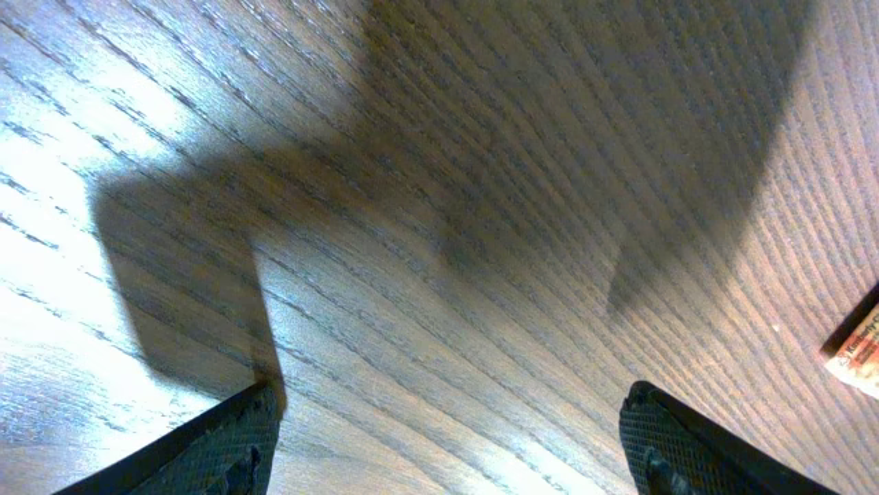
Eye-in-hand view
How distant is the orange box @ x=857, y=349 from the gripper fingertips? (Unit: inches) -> 5.4 inches, roughly.
